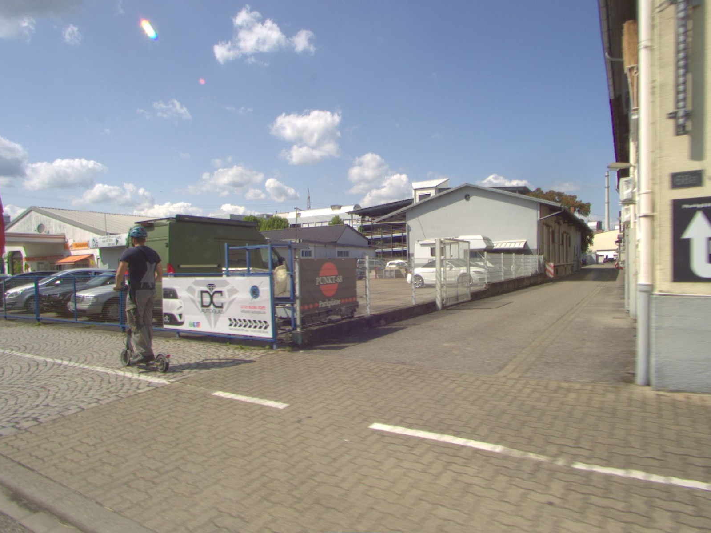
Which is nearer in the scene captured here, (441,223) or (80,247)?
(441,223)

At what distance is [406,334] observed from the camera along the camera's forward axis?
29.4 ft

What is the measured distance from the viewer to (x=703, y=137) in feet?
14.2

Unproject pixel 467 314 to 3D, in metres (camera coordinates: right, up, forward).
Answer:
(3.12, -1.30, 12.16)

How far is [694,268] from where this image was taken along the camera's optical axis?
434cm

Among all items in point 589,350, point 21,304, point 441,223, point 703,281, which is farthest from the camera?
point 441,223

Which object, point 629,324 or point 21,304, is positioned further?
point 21,304

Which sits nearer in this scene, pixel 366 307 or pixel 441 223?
pixel 366 307

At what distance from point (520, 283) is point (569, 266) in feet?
90.4

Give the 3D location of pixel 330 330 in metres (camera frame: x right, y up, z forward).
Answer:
(-0.47, -1.19, 8.45)

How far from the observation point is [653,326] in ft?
15.1

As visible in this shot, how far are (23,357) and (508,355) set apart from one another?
314 inches

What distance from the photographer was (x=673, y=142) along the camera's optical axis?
442 centimetres

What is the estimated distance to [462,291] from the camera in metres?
14.8

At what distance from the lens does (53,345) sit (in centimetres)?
834

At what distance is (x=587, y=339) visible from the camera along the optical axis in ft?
26.1

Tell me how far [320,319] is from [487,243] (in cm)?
2124

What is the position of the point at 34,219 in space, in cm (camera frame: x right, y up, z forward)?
(-3518, 496, 4769)

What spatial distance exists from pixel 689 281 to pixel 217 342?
7333mm

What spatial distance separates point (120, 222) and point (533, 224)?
4196 centimetres

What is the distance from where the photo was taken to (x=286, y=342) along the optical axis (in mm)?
7723

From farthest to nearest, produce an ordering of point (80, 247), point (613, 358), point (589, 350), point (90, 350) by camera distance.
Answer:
point (80, 247) > point (90, 350) > point (589, 350) > point (613, 358)

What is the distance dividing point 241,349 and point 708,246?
650 centimetres
